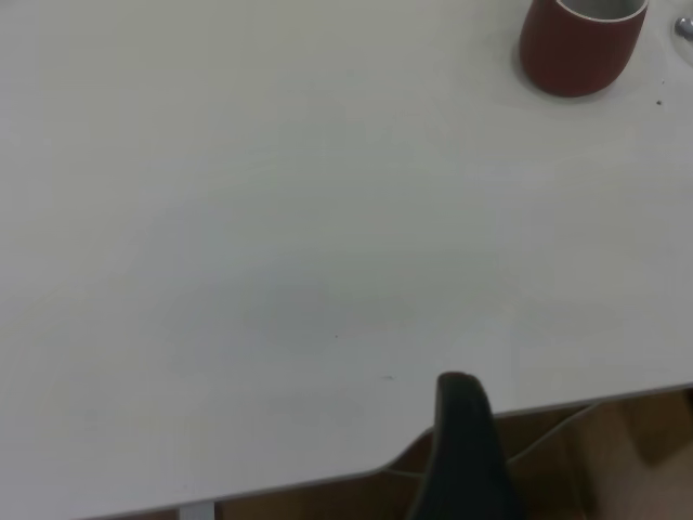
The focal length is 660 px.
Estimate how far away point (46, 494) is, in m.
0.427
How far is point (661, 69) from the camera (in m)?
0.586
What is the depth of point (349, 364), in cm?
46.7
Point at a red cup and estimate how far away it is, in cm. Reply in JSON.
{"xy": [576, 42], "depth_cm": 51.0}
